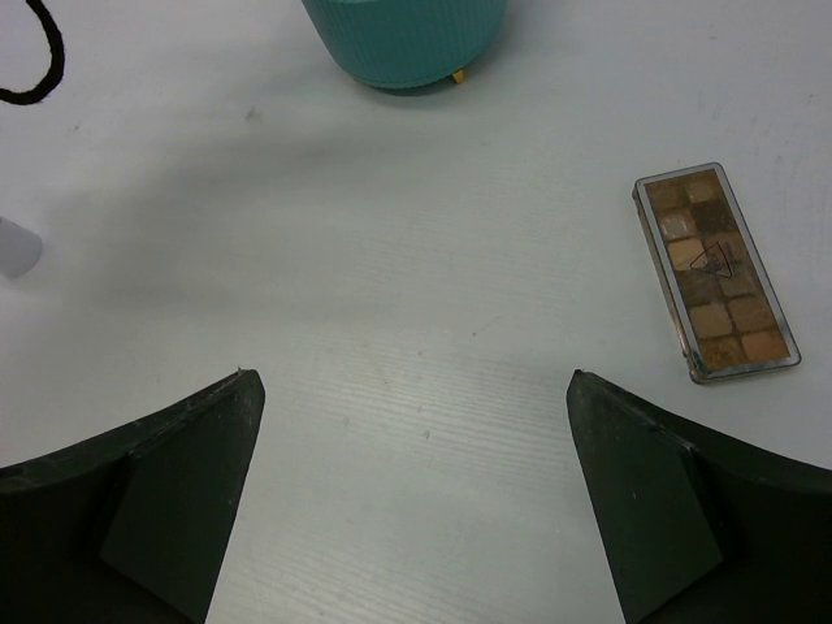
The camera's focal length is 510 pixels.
1. Estimate the brown eyeshadow palette at <732, 328>'s real width, not how big it looks in the image.
1. 5.4 centimeters
2. 10.7 centimeters
1.
2. Report the point-to-point distance between the teal cup at <394, 44> and the brown eyeshadow palette at <732, 328>.
1. 47.8 centimeters
2. 27.2 centimeters
2.
3. What is the distance between the camera and the brown eyeshadow palette at <732, 328>?
1. 27.8 centimeters
2. 40.3 centimeters
3. 19.2 centimeters
1.
